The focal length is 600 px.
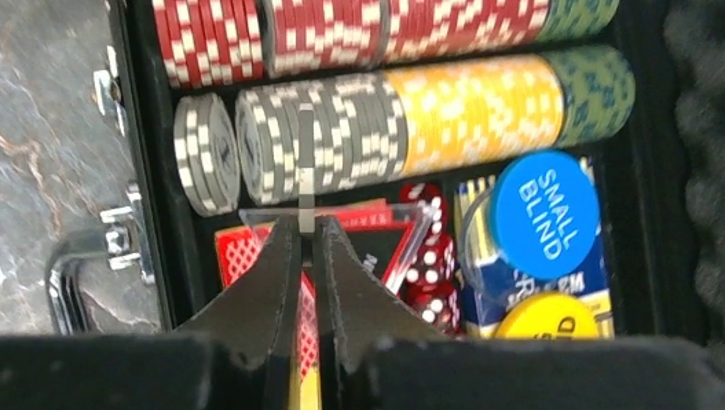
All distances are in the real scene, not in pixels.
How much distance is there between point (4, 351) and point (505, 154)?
21.5 cm

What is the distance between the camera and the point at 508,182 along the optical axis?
0.757 ft

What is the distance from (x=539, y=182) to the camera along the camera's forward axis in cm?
23.6

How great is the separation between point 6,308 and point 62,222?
35 millimetres

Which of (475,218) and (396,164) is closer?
(396,164)

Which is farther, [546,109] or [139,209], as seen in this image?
[546,109]

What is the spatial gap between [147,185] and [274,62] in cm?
5.7

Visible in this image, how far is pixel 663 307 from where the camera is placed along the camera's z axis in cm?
26.1

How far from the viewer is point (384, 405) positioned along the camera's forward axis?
34 mm

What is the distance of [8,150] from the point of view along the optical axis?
197 millimetres

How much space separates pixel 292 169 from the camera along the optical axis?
19.0cm

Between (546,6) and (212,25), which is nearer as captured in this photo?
(212,25)

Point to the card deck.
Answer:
(246, 253)

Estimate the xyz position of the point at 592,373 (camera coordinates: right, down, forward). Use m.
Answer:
(0.013, 0.009, 0.034)

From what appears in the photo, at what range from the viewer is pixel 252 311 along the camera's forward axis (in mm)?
85

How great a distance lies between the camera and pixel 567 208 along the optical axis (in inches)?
9.55

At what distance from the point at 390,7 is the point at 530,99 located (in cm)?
6.4

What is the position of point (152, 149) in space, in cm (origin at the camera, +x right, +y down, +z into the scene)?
(-6.7, -1.8, 18.2)
